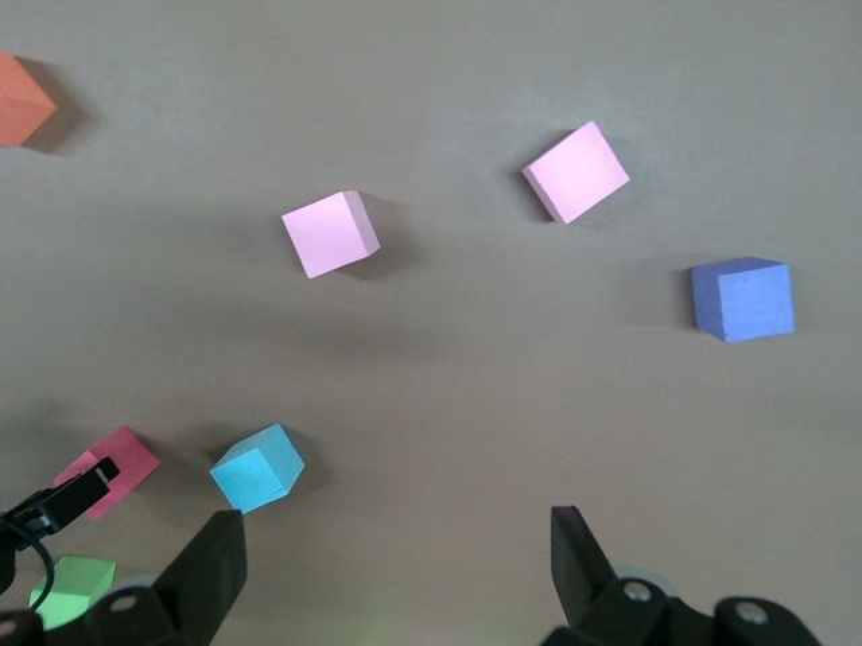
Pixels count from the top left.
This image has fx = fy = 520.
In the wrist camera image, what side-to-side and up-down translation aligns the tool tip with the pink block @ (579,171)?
134 millimetres right, 155 millimetres up
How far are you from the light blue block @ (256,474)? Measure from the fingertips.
around 402 millimetres
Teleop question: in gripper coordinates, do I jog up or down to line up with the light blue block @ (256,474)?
down
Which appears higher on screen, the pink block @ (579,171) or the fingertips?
the pink block @ (579,171)
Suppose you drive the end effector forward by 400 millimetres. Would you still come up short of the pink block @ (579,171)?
no
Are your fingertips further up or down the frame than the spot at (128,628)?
up
